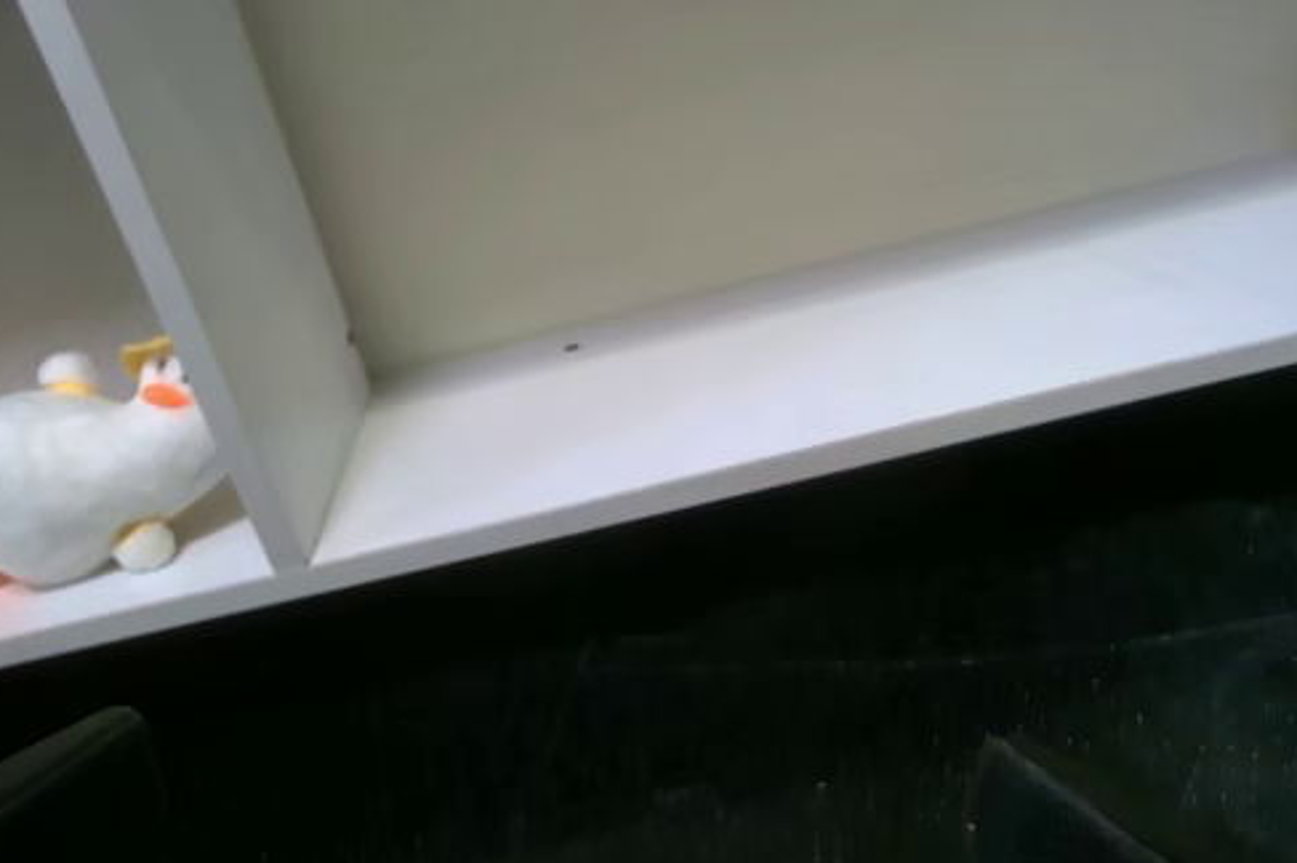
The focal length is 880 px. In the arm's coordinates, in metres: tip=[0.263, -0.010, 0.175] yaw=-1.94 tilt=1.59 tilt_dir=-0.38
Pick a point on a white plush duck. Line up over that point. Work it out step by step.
White plush duck: pixel (73, 472)
Where the gripper would land: below the image
Offset right in the image ≈ -0.201 m
Offset up in the image ≈ 0.207 m
Image right, in the arm's axes = (cos(yaw), sin(yaw)) = (cos(-1.94), sin(-1.94)) = (-0.361, -0.933)
Image up, in the arm's axes = (-sin(yaw), cos(yaw)) = (0.933, -0.361)
Move = offset right × image right + offset up × image up = -0.201 × (-0.361, -0.933) + 0.207 × (0.933, -0.361) = (0.266, 0.113) m
Goal = tip + move = (0.263, -0.010) + (0.266, 0.113) = (0.529, 0.103) m
Length of the move = √(0.266² + 0.113²) = 0.289 m
Already lined up (within 0.02 m)? 0.289 ≥ 0.02, so no
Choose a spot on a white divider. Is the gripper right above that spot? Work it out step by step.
White divider: pixel (142, 41)
Where the gripper would land: below the image
Offset right in the image ≈ -0.120 m
Offset up in the image ≈ 0.232 m
Image right, in the arm's axes = (cos(yaw), sin(yaw)) = (cos(-1.94), sin(-1.94)) = (-0.361, -0.933)
Image up, in the arm's axes = (-sin(yaw), cos(yaw)) = (0.933, -0.361)
Move = offset right × image right + offset up × image up = -0.120 × (-0.361, -0.933) + 0.232 × (0.933, -0.361) = (0.260, 0.028) m
Goal = tip + move = (0.263, -0.010) + (0.260, 0.028) = (0.523, 0.018) m
Length of the move = √(0.260² + 0.028²) = 0.262 m
Lined up (within 0.02 m)? 0.262 ≥ 0.02, so no
